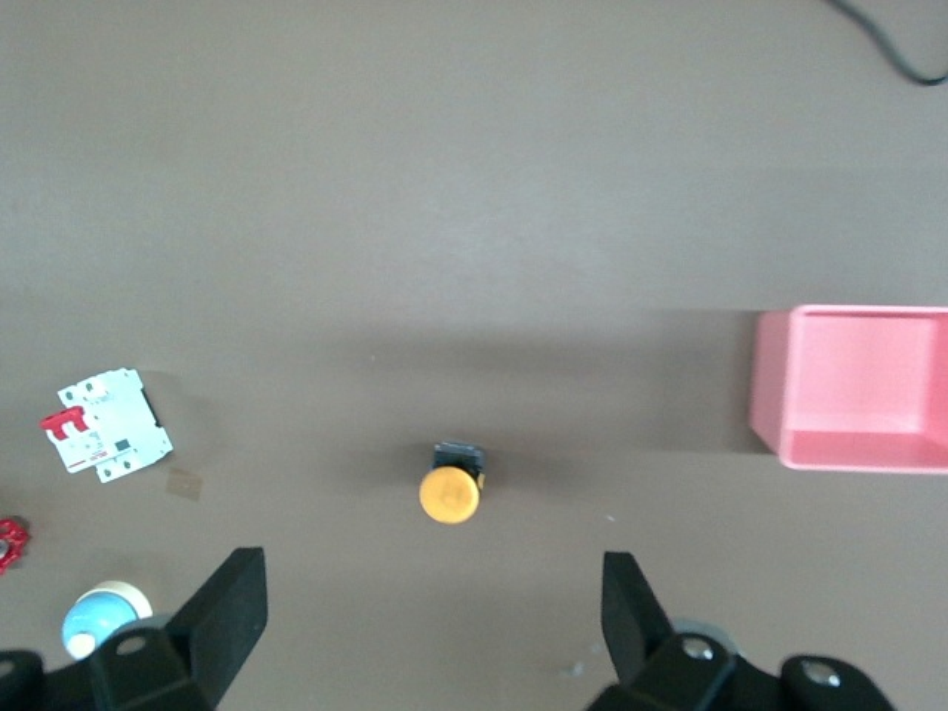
Q1. tcp to the pink tray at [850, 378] along the approach axis, how far
(Unit: mm) A rough figure will do. Leave out the unit.
A1. 272

Q2. Please tell me if, in the camera image, the end effector must shift up or down to be aimed at the pink tray.
A2. up

Q3. How far away along the pointing direction is the yellow button from the gripper fingertips? (Unit: mm) A rough figure will do. Leave out the unit.
A3. 217

Q4. Operator question: is the pink tray on the right of the gripper? Yes or no?
A4. Yes.

